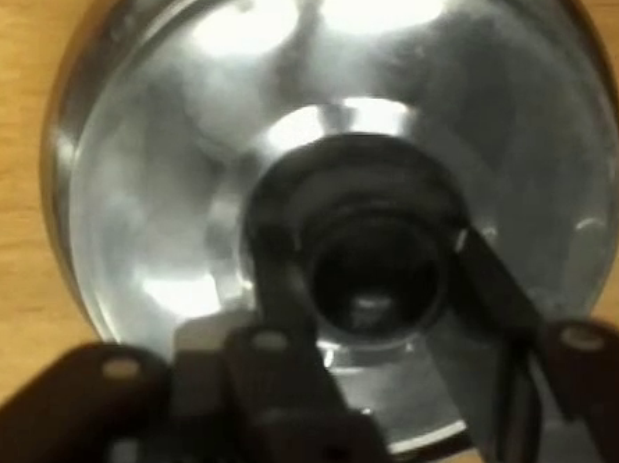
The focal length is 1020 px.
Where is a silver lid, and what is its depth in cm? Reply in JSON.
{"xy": [349, 20], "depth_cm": 16.8}
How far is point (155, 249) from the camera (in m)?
0.18
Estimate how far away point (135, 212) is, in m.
0.18
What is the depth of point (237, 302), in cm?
18.0
